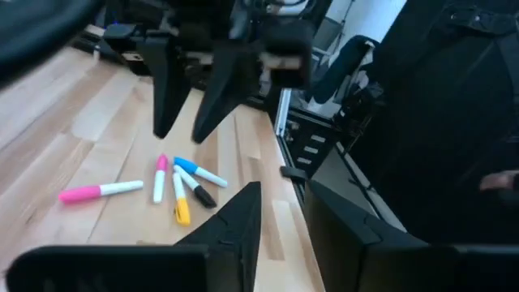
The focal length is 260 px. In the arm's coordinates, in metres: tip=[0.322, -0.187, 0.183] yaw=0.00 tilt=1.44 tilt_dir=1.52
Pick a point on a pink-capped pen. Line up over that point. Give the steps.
Pink-capped pen: pixel (99, 192)
Spot straight below the gripper: below the image
Error right in the image ≈ -0.136 m
Error up in the image ≈ 0.143 m
Image right, in the arm's axes = (cos(yaw), sin(yaw)) = (cos(0.00), sin(0.00)) = (1.000, 0.000)
Image up, in the arm's axes = (-sin(yaw), cos(yaw)) = (0.000, 1.000)
Move = error right × image right + error up × image up = -0.136 × (1.000, 0.000) + 0.143 × (0.000, 1.000) = (-0.136, 0.143) m
Target = tip + move = (0.322, -0.187) + (-0.136, 0.143) = (0.186, -0.044) m
Distance to move = √((-0.136)² + 0.143²) = 0.197 m
Lined up to begin with (within 0.02 m)? 0.197 ≥ 0.02, so no
